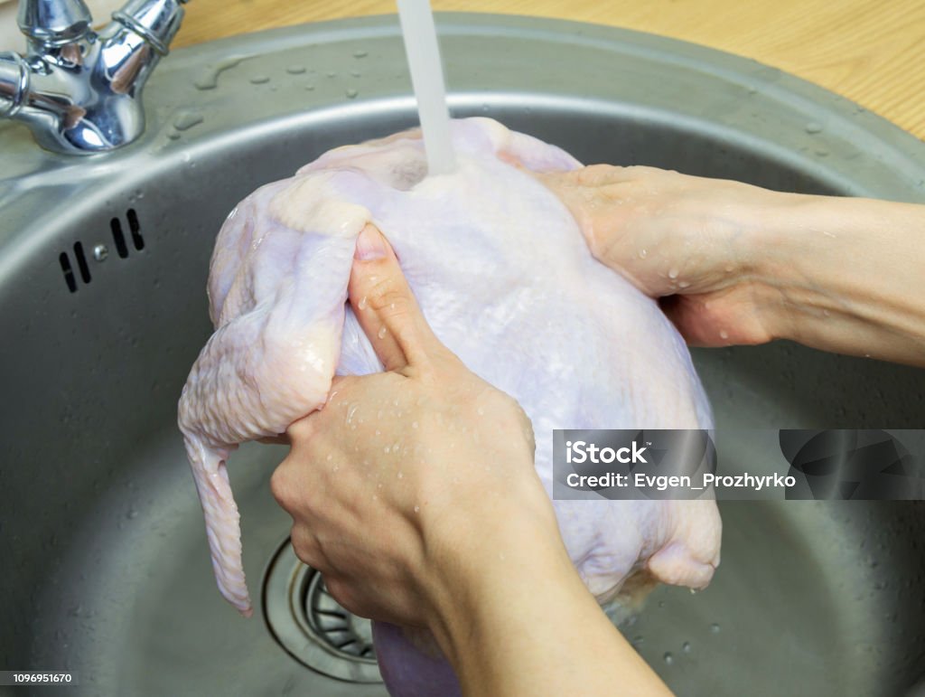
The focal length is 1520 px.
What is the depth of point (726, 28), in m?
0.994
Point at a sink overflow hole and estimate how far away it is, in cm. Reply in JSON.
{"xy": [102, 255], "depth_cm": 86.8}
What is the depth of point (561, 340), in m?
0.708
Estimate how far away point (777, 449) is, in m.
0.964
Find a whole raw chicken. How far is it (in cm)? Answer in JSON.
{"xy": [475, 308], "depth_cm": 71.4}
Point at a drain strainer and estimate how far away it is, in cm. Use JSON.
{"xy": [316, 622], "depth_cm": 89.5}
